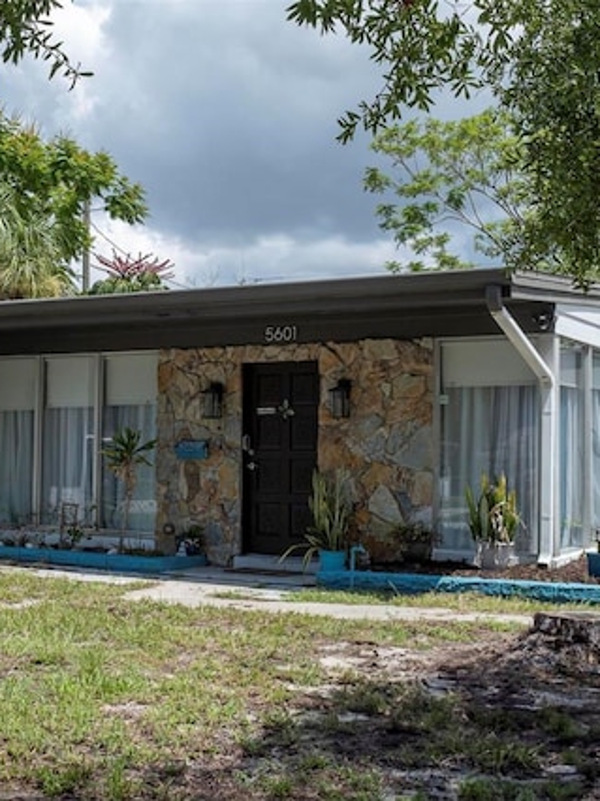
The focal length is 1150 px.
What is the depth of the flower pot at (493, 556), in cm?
998.8
